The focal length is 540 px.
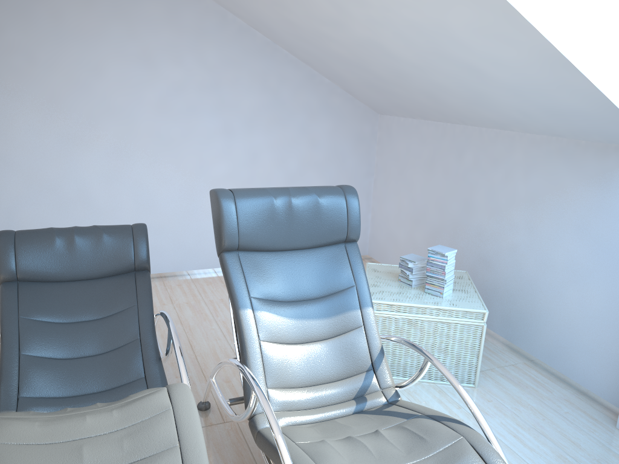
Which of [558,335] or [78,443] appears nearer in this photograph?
[78,443]

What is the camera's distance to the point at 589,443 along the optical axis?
2807mm

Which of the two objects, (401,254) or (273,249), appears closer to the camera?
(273,249)

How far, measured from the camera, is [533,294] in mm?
3607

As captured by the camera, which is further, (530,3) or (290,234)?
(290,234)

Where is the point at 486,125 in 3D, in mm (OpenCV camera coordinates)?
(1276, -767, 3855)

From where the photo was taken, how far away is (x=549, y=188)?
11.3 feet

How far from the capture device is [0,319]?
2489 mm

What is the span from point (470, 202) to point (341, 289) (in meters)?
1.95

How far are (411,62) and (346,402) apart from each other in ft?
7.06

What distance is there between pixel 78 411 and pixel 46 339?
2.71 feet

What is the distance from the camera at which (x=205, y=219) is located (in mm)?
4896

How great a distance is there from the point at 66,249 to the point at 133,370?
0.77m

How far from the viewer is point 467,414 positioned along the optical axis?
3014mm

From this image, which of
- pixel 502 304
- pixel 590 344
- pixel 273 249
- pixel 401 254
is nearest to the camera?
pixel 273 249

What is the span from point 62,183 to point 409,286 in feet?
9.47

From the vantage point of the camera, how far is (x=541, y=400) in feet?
10.4

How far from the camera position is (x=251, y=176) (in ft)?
16.3

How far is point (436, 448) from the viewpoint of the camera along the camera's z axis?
1.89 meters

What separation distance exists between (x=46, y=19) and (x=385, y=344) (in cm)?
342

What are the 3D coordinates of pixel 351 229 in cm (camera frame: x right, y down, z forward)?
(21, -1, 268)

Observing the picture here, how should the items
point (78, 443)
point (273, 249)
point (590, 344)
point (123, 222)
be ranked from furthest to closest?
point (123, 222), point (590, 344), point (273, 249), point (78, 443)

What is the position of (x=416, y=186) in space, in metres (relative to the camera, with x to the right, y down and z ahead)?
(0.95, -0.40, 4.79)
